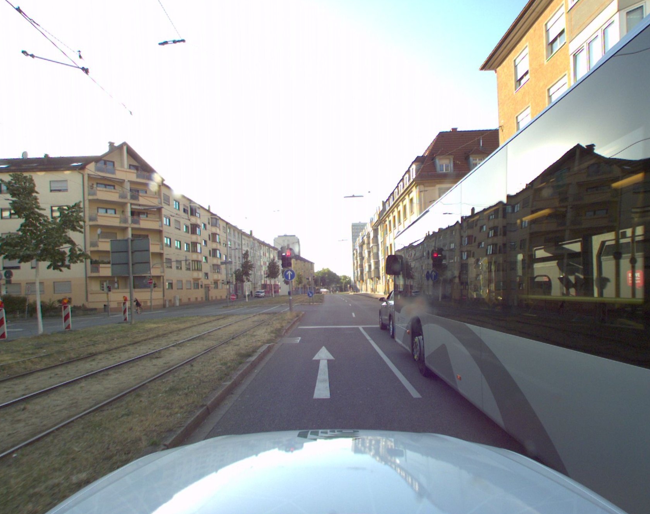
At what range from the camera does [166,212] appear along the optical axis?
1962 inches

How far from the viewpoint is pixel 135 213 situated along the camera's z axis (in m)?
46.4

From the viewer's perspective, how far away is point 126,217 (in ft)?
142

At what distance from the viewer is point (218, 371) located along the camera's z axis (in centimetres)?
654

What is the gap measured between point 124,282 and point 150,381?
43019 mm

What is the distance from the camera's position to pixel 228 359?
7.84m

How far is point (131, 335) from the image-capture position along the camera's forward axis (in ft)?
45.9

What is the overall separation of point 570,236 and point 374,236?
196 ft

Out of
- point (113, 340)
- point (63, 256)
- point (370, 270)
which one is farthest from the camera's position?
point (370, 270)

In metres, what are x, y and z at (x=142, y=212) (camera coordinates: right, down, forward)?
(-22.33, -5.23, 46.39)

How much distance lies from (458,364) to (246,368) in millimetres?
3901

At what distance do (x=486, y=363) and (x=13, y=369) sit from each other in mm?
9806

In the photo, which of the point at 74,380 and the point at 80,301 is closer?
the point at 74,380

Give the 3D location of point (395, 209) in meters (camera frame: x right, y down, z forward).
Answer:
(8.89, -5.85, 48.49)

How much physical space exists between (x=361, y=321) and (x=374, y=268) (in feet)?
159

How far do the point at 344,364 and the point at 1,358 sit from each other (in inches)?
359

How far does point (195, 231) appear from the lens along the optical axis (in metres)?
58.4

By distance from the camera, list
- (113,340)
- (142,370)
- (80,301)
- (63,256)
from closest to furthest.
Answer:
(142,370), (113,340), (63,256), (80,301)

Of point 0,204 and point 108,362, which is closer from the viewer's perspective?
point 108,362

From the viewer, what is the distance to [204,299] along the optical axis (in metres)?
61.4

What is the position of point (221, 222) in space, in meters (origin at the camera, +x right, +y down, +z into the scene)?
(-20.34, -6.39, 74.44)

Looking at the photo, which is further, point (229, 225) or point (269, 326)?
point (229, 225)

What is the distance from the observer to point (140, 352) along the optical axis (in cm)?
1011
